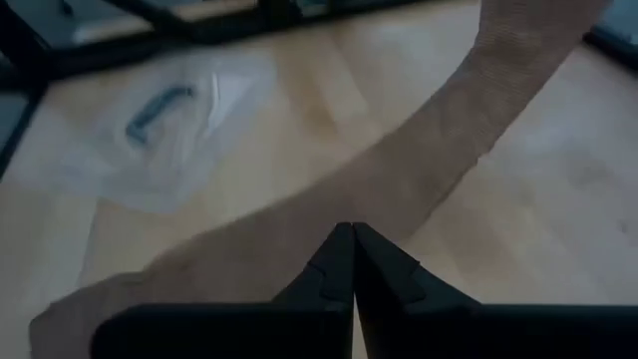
[request] Depth check: which is nearer the camera, point x=344, y=193 or point x=147, y=143? Answer in a sentence.
[reply] I'd say point x=344, y=193.
[request] Depth check: which is nearer the camera, point x=587, y=216 or point x=492, y=163? Answer in a sentence.
[reply] I'd say point x=587, y=216.
[request] Depth check: which is nearer the camera, point x=281, y=249 or point x=93, y=207? Answer in a sentence.
[reply] I'd say point x=281, y=249.
[request] Distance of point x=33, y=273 from the lens? Tell me briefly.
[reply] 27.6 cm.
[request] Determine the distance from point x=281, y=249 to point x=33, y=273. Tell me briefly.
[reply] Around 21.7 cm, point to point.
[request] need distance point x=147, y=143 to point x=492, y=163
Tell me briefly.
[reply] About 36.9 cm apart.
